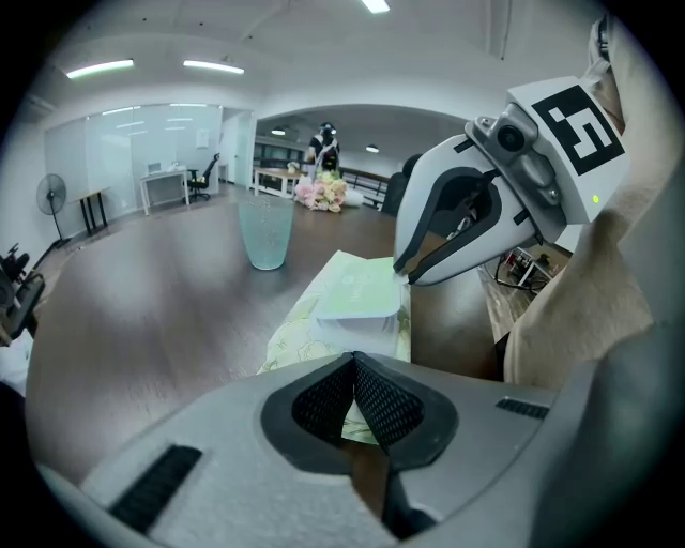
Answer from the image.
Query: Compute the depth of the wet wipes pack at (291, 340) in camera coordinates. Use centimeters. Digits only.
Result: 10.5
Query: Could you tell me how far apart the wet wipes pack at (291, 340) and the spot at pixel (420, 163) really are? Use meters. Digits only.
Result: 0.158
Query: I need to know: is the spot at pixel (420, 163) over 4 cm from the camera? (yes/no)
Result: yes
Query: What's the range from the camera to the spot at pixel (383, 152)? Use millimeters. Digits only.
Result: 4747
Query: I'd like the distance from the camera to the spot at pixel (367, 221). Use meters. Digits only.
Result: 0.625
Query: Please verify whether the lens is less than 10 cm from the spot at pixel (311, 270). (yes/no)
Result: no
